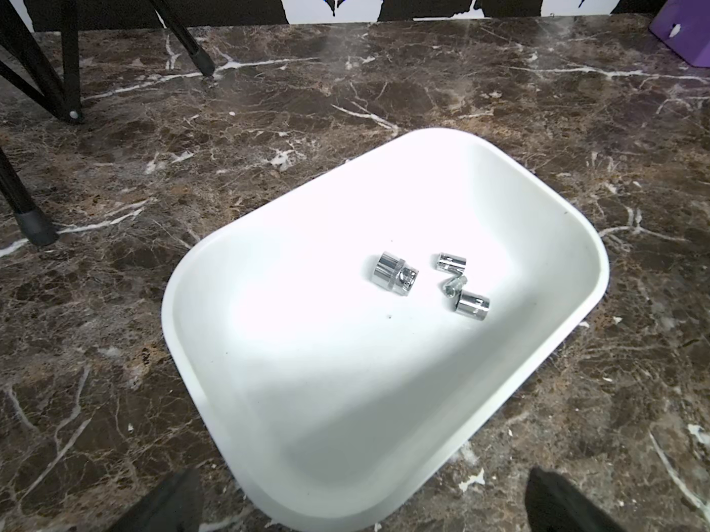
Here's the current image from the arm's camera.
[request] Tell me if the white storage box would slide into a 40 cm opening without touching the sides.
[reply] Yes
[request] If you measured the white storage box with a tape, what would you get along its longest side in centimetres? Digits only.
[reply] 24.2
[request] What's the camera's distance to the white storage box in centimetres? Digits only.
[reply] 22.1
[request] What is the distance between the camera and the tripod in centimetres? Digits only.
[reply] 24.1
